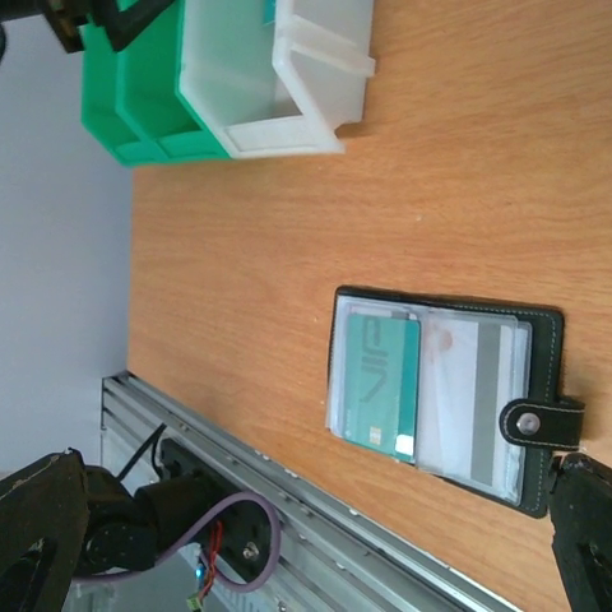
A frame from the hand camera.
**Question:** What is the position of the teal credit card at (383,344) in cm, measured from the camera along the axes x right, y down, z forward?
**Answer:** (4.3, 2.6, 30.8)

